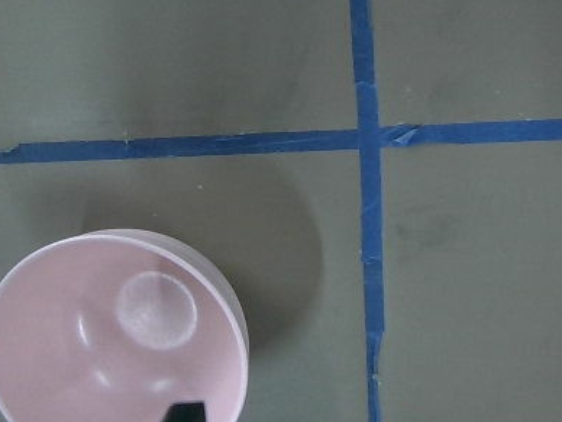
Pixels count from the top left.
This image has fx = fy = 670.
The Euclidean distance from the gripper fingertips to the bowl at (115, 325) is 9.2 in.
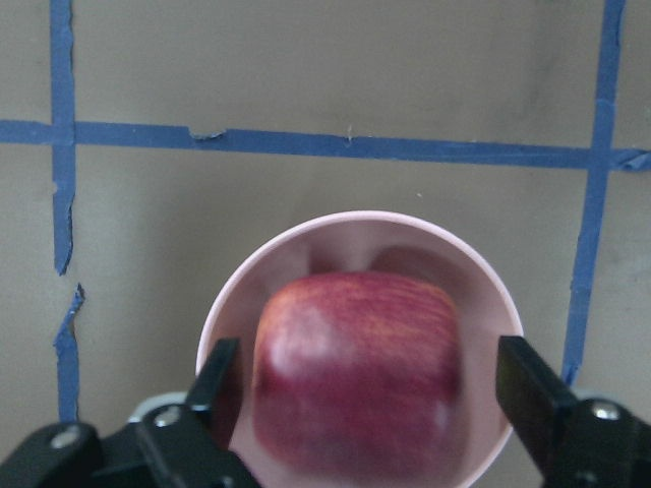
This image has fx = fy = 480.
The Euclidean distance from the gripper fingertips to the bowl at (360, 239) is 2.7 in.
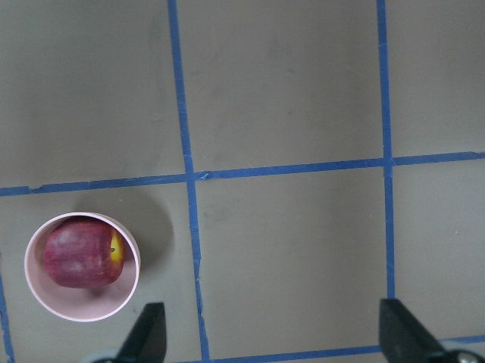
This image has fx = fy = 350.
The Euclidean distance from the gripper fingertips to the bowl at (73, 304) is 12.2 in.
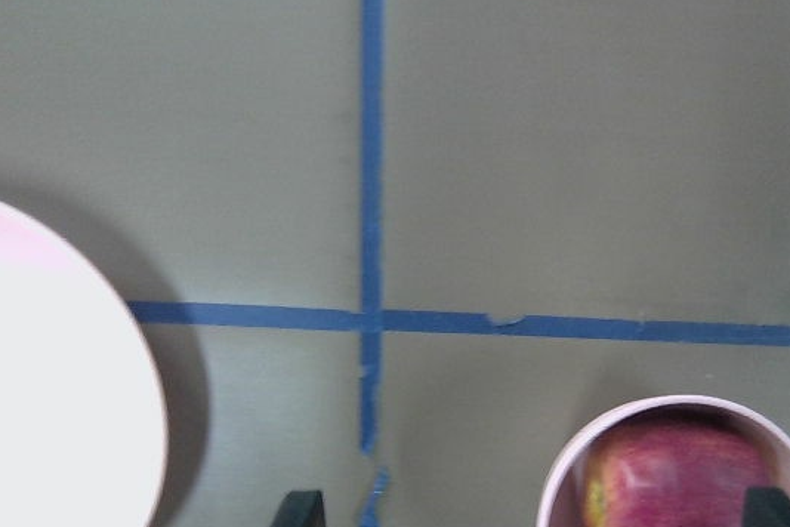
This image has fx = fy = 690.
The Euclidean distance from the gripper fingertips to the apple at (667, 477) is 5.0 in.
